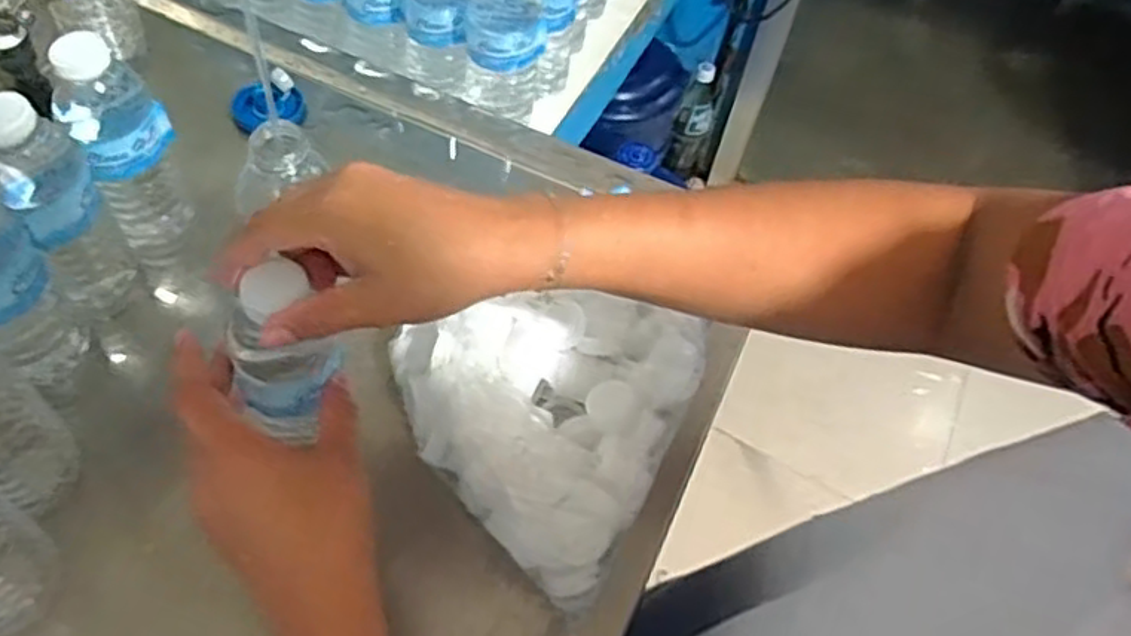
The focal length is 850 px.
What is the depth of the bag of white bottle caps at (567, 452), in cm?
50.5
